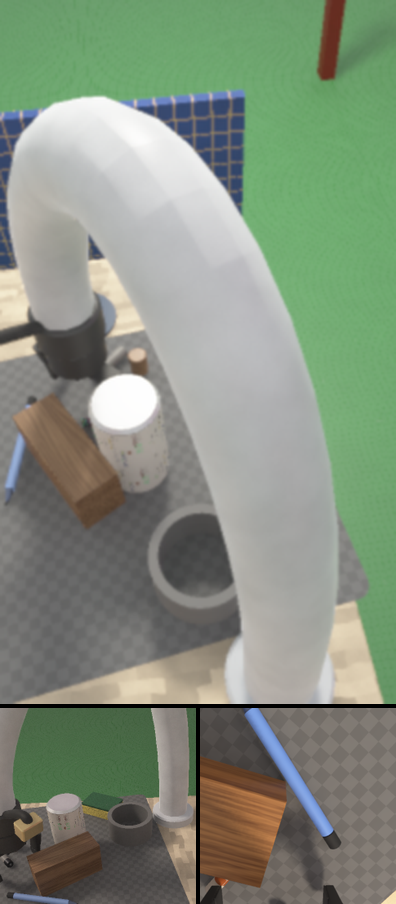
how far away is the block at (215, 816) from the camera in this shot 3.9 inches
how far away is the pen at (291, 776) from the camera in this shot 5.9 inches
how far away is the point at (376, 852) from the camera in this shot 7.1 inches
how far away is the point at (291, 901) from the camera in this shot 7.4 inches
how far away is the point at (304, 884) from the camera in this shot 7.2 inches
